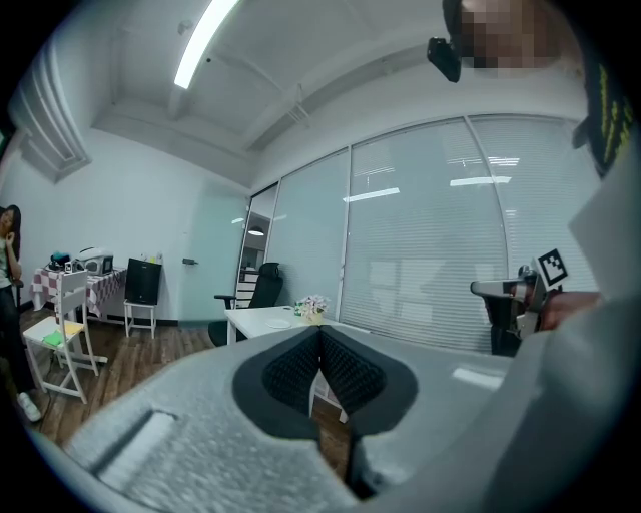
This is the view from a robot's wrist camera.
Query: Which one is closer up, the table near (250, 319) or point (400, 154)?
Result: The table near (250, 319).
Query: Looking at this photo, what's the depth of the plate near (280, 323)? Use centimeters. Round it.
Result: 89 cm.
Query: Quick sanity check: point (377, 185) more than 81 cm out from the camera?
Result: Yes.
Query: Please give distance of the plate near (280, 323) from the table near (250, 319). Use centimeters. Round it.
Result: 20 cm.
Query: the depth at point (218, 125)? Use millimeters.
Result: 2039 mm.
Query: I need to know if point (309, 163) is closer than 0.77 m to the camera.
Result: No.
